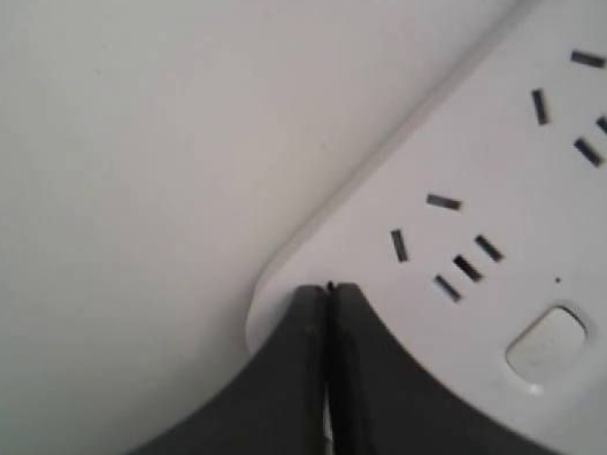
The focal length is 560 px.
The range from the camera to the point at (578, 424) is 5.7 in.
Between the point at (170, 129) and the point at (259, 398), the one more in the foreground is the point at (259, 398).
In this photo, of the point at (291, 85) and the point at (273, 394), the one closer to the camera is the point at (273, 394).
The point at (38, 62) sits 5.2 in from the camera.
